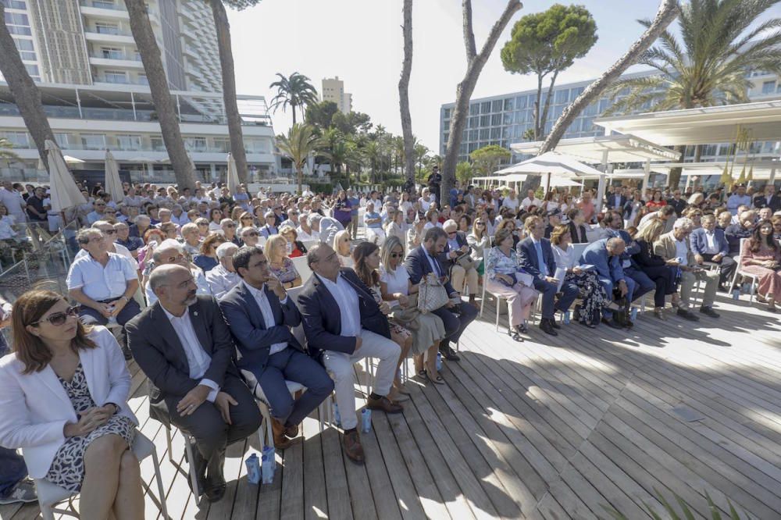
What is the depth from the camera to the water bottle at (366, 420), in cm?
284.2
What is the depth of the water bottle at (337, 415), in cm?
295.9
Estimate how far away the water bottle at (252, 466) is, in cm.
235.4
